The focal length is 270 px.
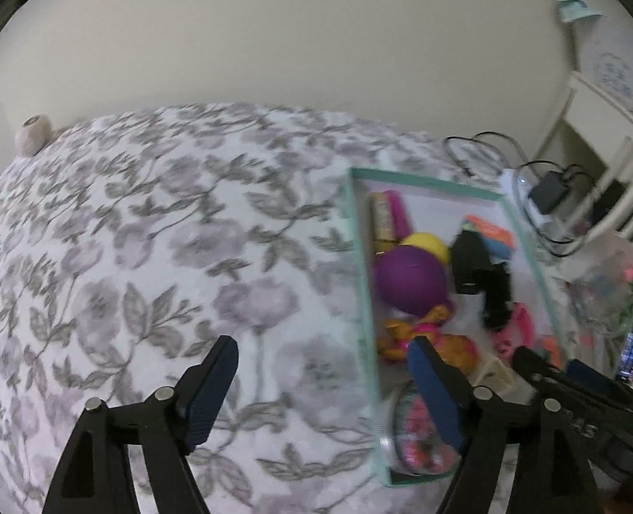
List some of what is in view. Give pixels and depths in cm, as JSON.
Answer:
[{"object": "floral bedcover", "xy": [147, 253], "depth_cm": 22.2}, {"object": "round jar", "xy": [414, 431], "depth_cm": 12.1}]

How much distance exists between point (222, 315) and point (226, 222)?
0.312 feet

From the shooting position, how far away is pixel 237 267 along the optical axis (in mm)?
225

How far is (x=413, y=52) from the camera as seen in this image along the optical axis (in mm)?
335

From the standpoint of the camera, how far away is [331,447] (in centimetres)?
15.2

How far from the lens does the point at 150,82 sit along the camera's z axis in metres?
0.373

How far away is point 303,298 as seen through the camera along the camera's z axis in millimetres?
216

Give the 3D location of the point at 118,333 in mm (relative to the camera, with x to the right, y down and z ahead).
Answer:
(-168, 63, 175)

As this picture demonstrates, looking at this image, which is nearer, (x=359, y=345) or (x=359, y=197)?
(x=359, y=345)

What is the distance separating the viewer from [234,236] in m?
0.243

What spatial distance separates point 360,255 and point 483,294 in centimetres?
14.2

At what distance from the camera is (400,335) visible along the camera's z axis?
0.175m

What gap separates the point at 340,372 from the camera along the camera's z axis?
0.185m

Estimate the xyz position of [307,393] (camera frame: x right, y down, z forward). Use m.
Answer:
(-0.007, 0.097, 0.174)

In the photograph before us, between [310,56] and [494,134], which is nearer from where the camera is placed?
[310,56]

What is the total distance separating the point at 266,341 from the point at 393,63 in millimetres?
462

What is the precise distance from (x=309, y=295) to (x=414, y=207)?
0.164m

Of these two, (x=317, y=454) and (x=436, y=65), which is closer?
(x=317, y=454)
